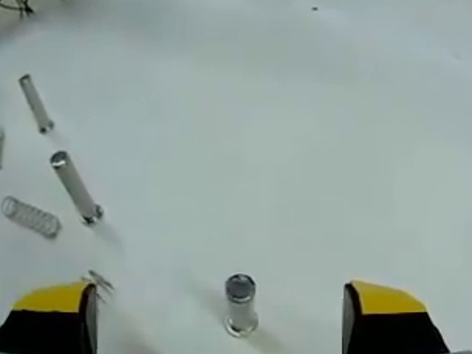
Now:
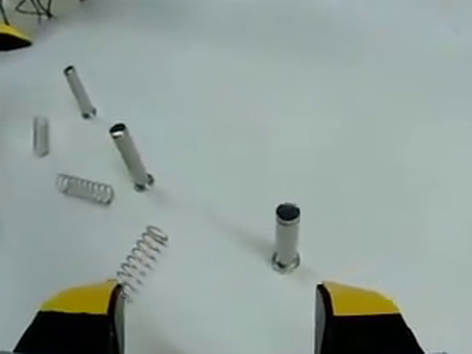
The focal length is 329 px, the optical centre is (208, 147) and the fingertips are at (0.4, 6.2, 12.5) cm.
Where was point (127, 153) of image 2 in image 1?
[71, 185]
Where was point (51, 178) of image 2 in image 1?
out of view
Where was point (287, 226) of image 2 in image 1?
[239, 303]
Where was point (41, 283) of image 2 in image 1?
out of view
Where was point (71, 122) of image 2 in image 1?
[27, 136]
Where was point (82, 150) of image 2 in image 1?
[35, 169]
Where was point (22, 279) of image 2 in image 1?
out of view
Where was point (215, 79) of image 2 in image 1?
[187, 96]
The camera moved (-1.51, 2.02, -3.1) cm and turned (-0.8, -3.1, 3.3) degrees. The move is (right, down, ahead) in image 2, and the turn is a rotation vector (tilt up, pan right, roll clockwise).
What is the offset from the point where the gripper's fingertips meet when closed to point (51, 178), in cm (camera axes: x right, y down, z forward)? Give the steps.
Same point in image 1: out of view, so can't triangulate
Depth ≈ 26.9 cm
Right of the camera ≈ -14.0 cm
Down from the camera ≈ 2.8 cm
Offset = (right, down, depth) - fingertips = (-14.0, 2.8, 26.9) - (0.4, 6.2, 12.5) = (-14.4, -3.4, 14.4) cm
Between the fingers? no
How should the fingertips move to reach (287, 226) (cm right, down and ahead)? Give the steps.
Same point in image 1: (239, 303)
Lens distortion: too large to triangulate
Depth ≈ 14.5 cm
Right of the camera ≈ 3.6 cm
Down from the camera ≈ 3.6 cm
Offset = (right, down, depth) - fingertips = (3.6, 3.6, 14.5) - (0.4, 6.2, 12.5) = (3.2, -2.6, 2.0) cm
Between the fingers? no
